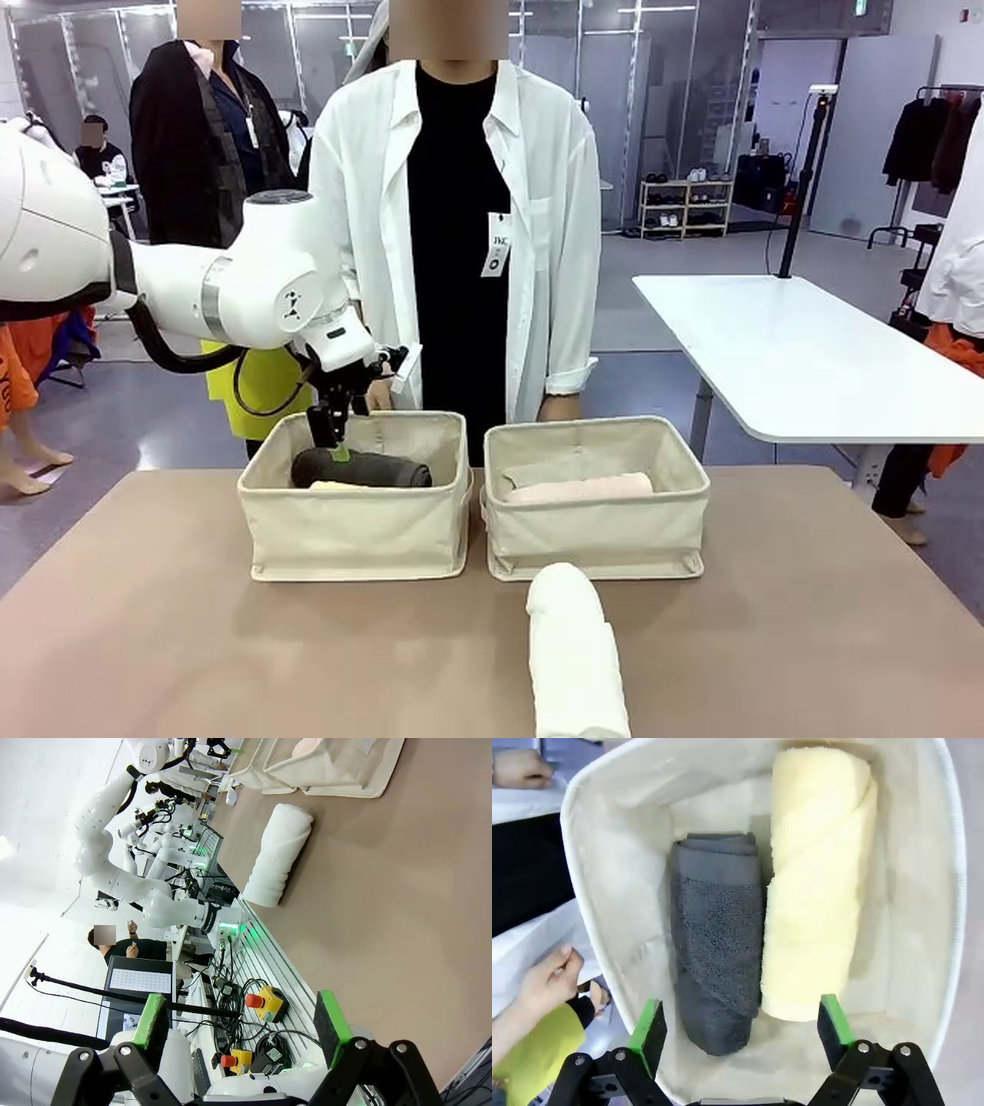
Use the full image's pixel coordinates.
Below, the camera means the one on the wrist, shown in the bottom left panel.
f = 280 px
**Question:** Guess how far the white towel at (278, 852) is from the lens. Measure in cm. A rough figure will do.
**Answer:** That's 53 cm.

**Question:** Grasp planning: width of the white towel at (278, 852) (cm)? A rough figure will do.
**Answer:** Approximately 7 cm.

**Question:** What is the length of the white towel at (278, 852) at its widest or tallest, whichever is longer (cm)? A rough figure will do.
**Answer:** It measures roughly 22 cm.

